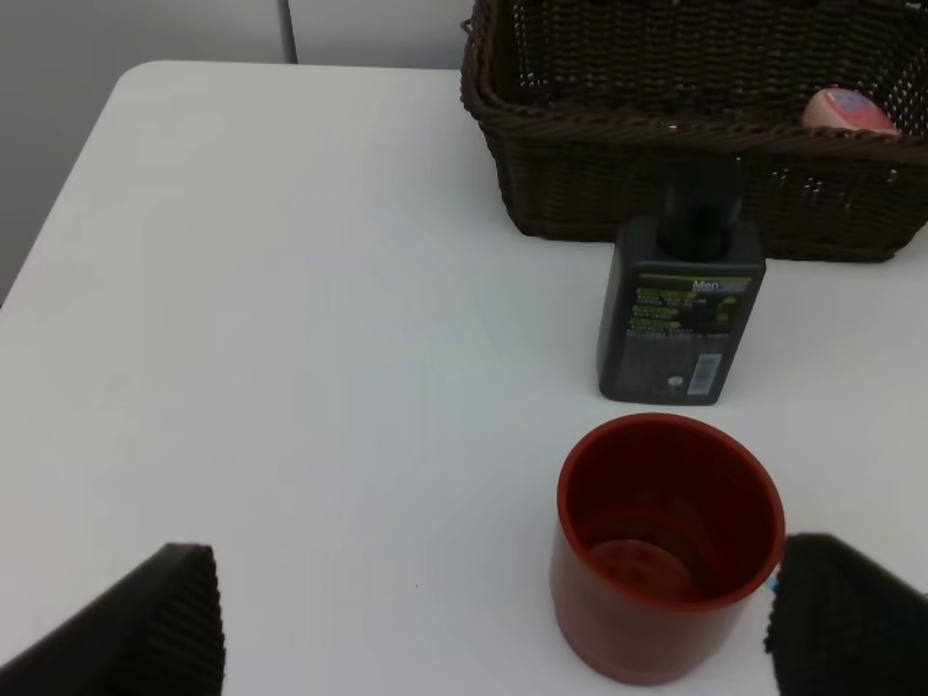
Which is nearer to bumping into the bottom border of the picture: the red cup or the bottle at (x=690, y=264)?

the red cup

Suppose the gripper picks items starting from the bottom of the frame and working up. Which of the red cup or the bottle at (x=690, y=264) does it pick first?

the red cup

